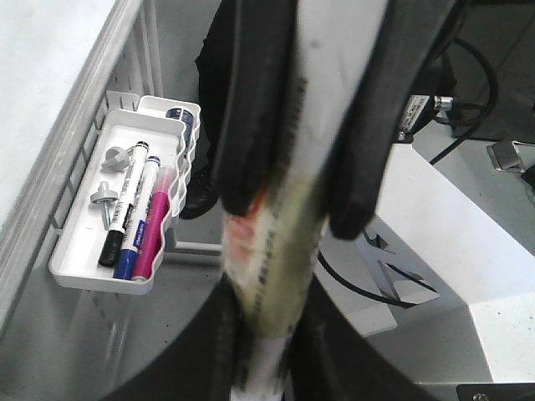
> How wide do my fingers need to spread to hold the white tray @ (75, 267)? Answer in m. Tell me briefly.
In reality, the white tray @ (75, 267) is 0.092 m wide.
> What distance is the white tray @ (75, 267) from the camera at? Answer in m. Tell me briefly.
The distance from the camera to the white tray @ (75, 267) is 0.359 m.
